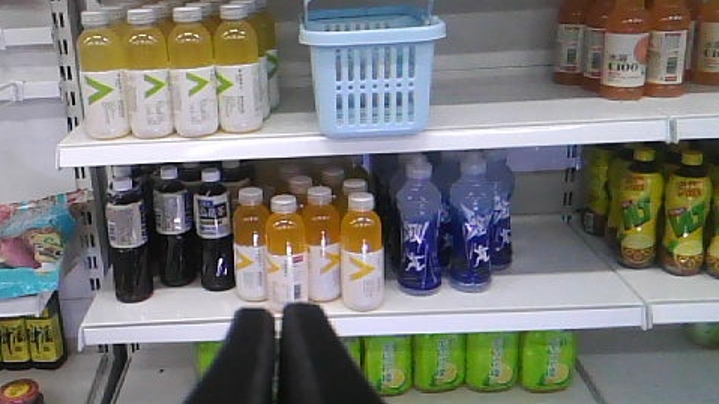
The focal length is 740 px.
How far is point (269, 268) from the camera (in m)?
1.157
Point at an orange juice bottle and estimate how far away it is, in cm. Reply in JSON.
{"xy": [628, 24], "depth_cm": 113.3}
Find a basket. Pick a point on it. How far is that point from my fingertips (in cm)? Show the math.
Where the fingertips would meet: pixel (279, 357), depth ≈ 12.0 cm
Basket: pixel (371, 51), depth ≈ 99.2 cm
Ahead = object depth - fingertip depth = 99.2 - 12.0 = 87.2 cm
Right of the fingertips ≈ 12.5 cm
Down from the fingertips ≈ -19.1 cm
Straight-line distance = √(ahead² + right² + down²) = √(87.2² + 12.5² + (-19.1)²) = 90.1 cm
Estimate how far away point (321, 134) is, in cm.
105.5
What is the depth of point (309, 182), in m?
1.219
